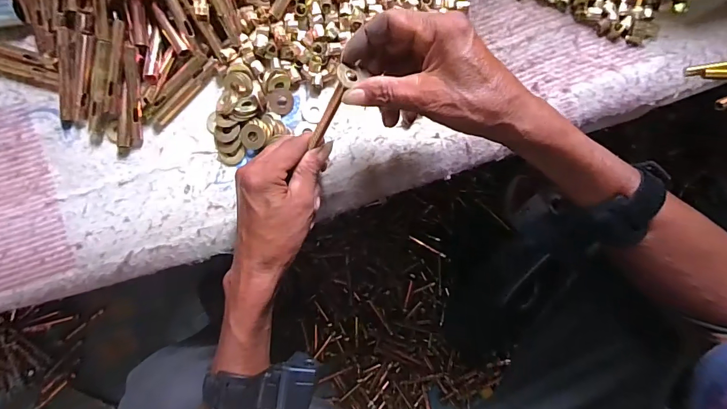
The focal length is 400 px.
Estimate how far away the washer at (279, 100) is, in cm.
40.3
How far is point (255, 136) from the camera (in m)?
0.391
